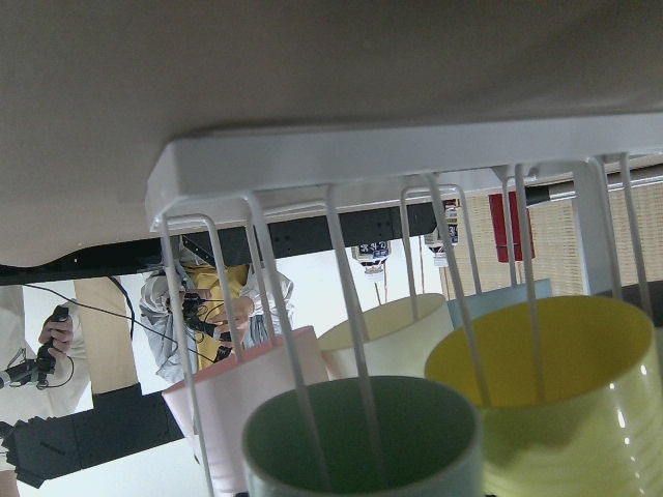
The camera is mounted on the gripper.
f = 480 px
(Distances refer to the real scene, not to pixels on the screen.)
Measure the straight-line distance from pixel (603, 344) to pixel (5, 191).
0.208 m

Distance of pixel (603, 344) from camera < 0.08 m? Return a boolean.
false

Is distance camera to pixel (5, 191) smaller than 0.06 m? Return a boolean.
false

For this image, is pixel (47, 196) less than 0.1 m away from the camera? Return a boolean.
false

